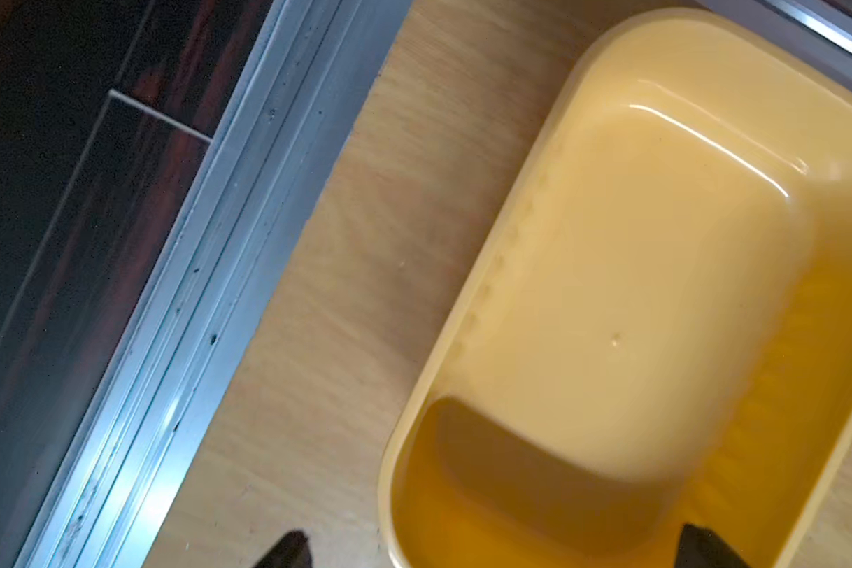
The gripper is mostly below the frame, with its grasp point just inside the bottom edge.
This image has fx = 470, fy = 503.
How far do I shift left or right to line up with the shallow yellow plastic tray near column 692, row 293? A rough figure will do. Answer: 11 centimeters to the right
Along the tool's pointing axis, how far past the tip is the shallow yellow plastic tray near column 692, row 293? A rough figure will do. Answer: around 16 centimeters
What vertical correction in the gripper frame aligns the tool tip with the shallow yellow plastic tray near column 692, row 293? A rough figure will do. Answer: 3 centimeters down
